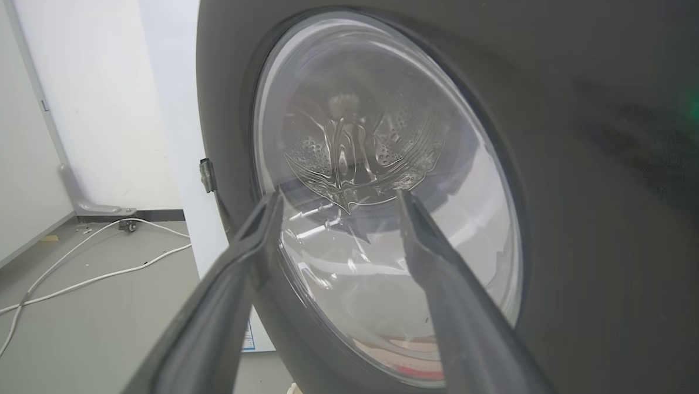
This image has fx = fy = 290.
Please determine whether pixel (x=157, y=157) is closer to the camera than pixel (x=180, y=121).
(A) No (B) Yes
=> A
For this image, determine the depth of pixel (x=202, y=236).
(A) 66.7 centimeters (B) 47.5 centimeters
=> B
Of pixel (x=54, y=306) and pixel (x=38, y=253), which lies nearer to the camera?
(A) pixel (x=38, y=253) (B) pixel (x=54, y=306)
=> B
